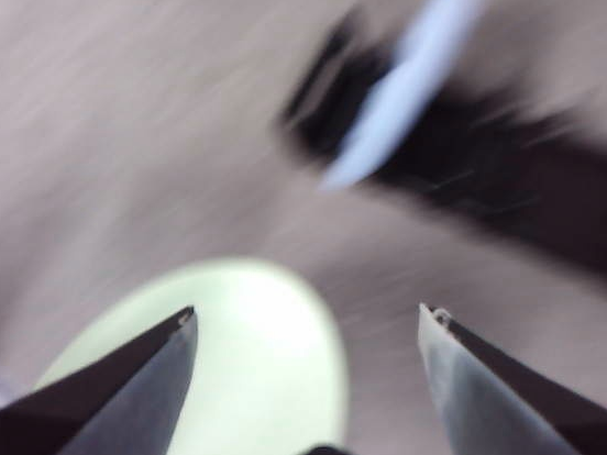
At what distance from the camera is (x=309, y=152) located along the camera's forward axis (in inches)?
20.11

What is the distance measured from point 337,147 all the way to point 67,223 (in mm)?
319

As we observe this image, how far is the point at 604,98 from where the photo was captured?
0.46 meters

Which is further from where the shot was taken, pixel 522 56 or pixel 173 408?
pixel 522 56

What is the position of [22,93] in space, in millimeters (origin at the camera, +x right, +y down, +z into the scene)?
(-359, -171, 646)

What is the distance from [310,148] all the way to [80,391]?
1.434 ft

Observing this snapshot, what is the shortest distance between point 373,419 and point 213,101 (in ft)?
1.24

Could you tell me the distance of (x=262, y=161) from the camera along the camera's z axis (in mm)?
533

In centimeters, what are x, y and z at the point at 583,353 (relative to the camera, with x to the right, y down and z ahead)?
(23.1, 10.4, 40.6)

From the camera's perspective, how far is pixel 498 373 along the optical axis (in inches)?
3.75

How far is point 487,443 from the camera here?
3.82 inches

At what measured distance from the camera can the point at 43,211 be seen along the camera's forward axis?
1.912 feet

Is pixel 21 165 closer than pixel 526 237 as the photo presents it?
No

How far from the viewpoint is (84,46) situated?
64.4cm

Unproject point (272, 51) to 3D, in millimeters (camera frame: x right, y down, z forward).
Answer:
(-36, -203, 570)

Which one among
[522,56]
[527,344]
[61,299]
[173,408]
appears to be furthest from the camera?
[61,299]

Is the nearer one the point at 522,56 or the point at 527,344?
the point at 527,344

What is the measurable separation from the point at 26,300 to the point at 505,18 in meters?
0.59

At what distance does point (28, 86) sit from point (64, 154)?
12.6 centimetres

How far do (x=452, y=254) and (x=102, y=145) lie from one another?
41.5 centimetres

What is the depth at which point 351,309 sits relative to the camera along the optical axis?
0.46 metres

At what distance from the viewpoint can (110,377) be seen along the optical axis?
0.09m

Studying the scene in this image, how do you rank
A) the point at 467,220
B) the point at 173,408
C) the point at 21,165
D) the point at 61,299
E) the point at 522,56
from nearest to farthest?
the point at 173,408
the point at 467,220
the point at 522,56
the point at 61,299
the point at 21,165
